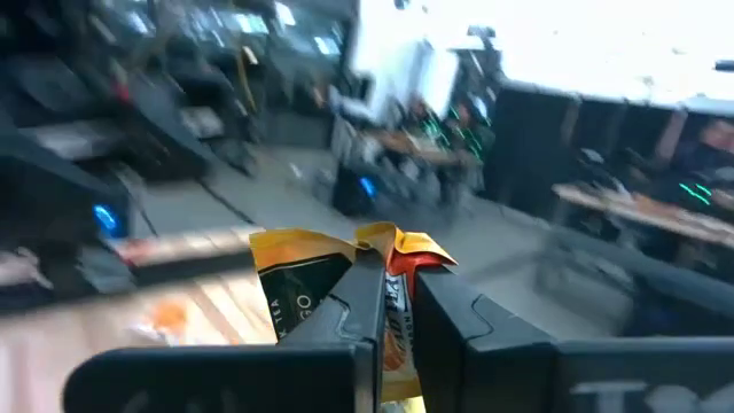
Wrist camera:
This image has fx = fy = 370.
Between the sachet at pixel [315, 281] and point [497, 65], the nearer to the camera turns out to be the sachet at pixel [315, 281].
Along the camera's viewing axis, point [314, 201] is 387 centimetres out.
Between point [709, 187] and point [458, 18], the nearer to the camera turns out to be point [709, 187].
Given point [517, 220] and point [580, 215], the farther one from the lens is point [517, 220].
